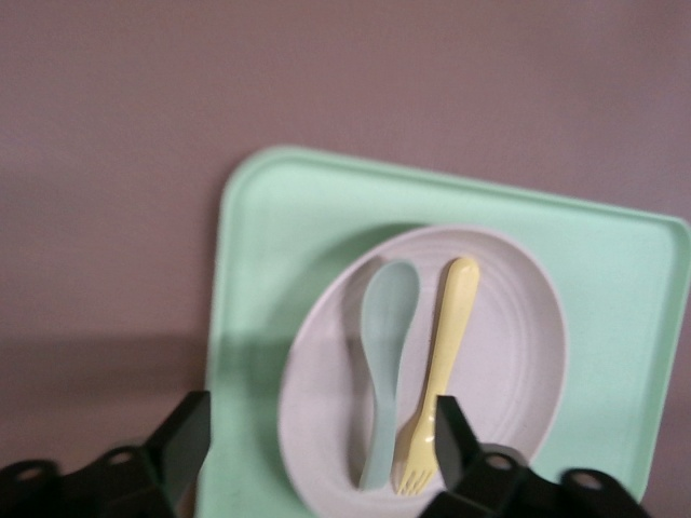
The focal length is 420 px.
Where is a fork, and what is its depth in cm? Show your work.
Pixel: (446, 356)
Endpoints: (414, 494), (468, 257)
Span in pixels = sqrt((468 - 414)**2 + (494 - 257)**2) = 243 px
True span ~ 15.5 cm
Distance from the camera = focal length * true span / span in pixels = 420 * 15.5 / 243 = 26.8 cm
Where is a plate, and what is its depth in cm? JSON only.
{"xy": [507, 356], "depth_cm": 27.7}
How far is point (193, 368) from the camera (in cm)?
22.2
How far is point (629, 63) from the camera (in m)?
0.304
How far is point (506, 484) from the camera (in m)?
0.100
